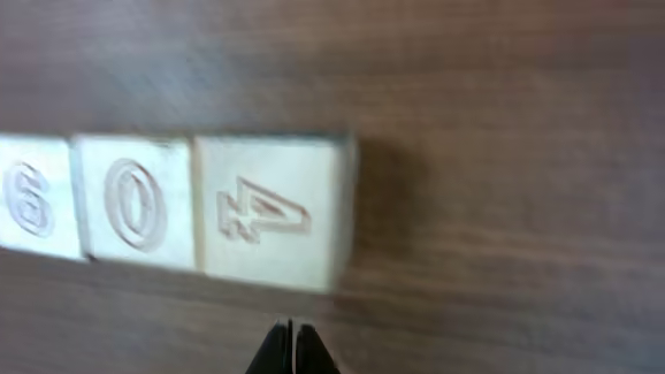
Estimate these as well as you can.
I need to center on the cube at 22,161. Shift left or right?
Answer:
Left
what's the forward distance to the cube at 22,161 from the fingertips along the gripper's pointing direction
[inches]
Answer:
About 0.5in
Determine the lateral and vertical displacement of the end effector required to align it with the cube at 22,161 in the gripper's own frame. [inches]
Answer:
Left by 2.6in, then up by 1.7in
